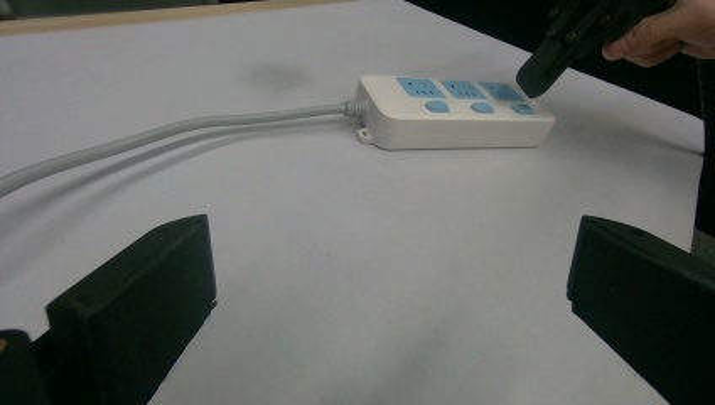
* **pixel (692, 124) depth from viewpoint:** 43.9 centimetres.
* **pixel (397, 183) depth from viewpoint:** 25.4 centimetres.
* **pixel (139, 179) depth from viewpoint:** 21.4 centimetres.
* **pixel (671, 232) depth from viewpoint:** 27.0 centimetres.
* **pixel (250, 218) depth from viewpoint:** 20.6 centimetres.
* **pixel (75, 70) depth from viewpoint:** 28.8 centimetres.
